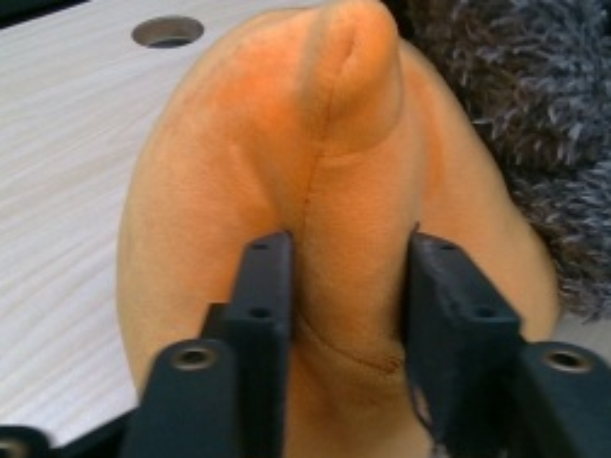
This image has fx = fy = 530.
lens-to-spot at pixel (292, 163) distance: 9.4 centimeters
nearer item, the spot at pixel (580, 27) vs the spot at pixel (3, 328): the spot at pixel (580, 27)
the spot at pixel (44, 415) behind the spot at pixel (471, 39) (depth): 5.1 centimeters
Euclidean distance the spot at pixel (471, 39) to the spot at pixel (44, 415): 17.2 centimeters
